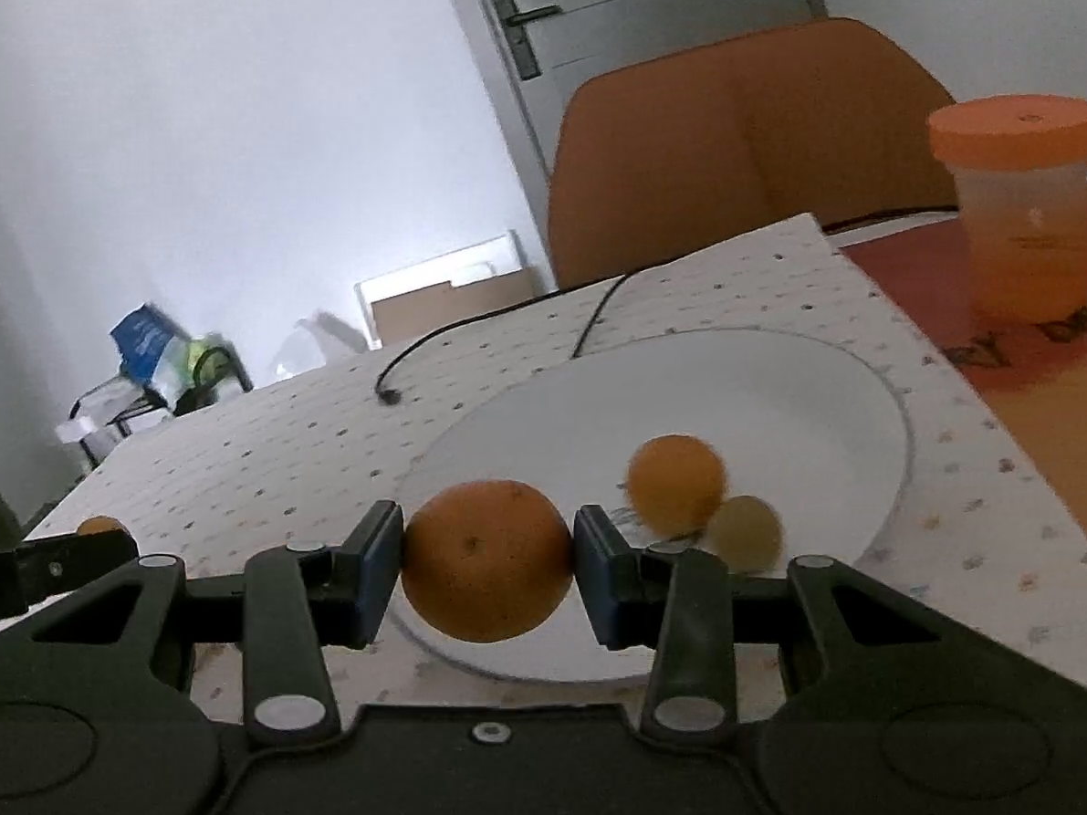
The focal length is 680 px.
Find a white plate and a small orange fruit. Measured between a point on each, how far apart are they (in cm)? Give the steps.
White plate: at (809, 433), depth ≈ 24.8 cm
Small orange fruit: at (489, 548), depth ≈ 12.0 cm
Gap in the image plane ≈ 12.5 cm
Depth gap = 24.8 - 12.0 = 12.8 cm
Distance = √(gap in the image plane² + depth gap²) = √(12.5² + 12.8²) = 17.9 cm
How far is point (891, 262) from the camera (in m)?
0.399
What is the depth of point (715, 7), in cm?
141.7
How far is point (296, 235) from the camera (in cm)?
180.9
